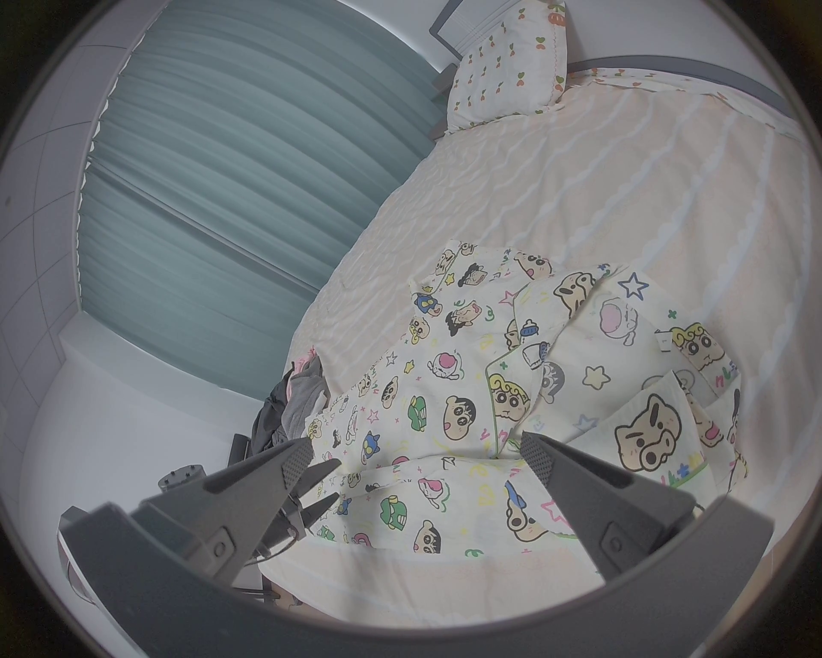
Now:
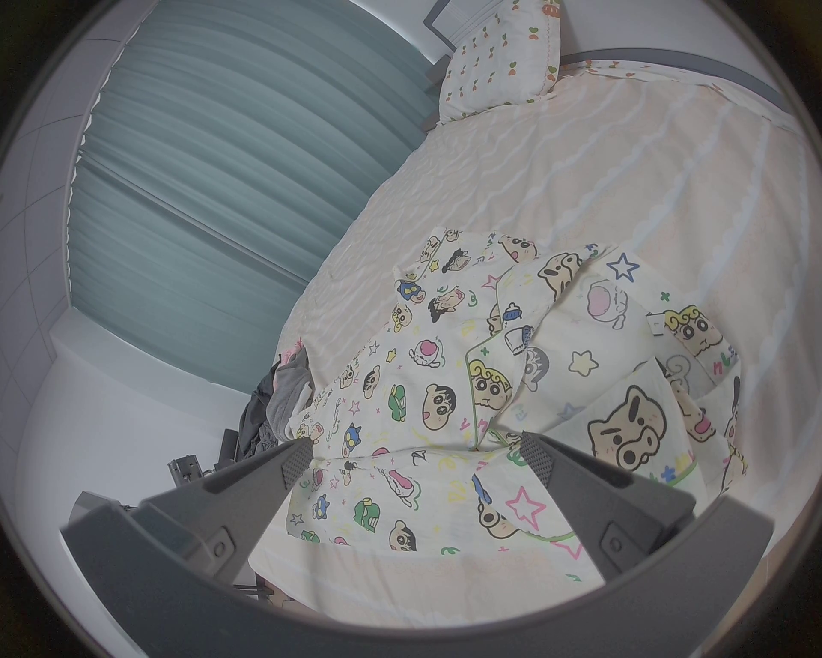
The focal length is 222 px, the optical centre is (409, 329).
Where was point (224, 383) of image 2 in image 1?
[234, 388]
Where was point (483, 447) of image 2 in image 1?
[504, 455]
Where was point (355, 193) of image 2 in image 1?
[365, 202]
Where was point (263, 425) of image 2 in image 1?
[276, 431]
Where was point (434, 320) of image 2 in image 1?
[452, 334]
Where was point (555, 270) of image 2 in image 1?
[570, 289]
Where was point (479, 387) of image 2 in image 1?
[499, 400]
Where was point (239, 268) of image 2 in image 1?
[250, 276]
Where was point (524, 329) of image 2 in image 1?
[541, 345]
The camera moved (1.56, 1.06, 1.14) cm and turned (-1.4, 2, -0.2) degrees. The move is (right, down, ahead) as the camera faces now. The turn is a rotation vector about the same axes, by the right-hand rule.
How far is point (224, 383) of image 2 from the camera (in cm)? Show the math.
Same point in image 1: (234, 388)
Lens distortion: too large to triangulate
Depth by eye ≈ 191.1 cm
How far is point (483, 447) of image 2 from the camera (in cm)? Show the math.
Same point in image 1: (504, 455)
Lens distortion: too large to triangulate
Depth by eye ≈ 17.3 cm
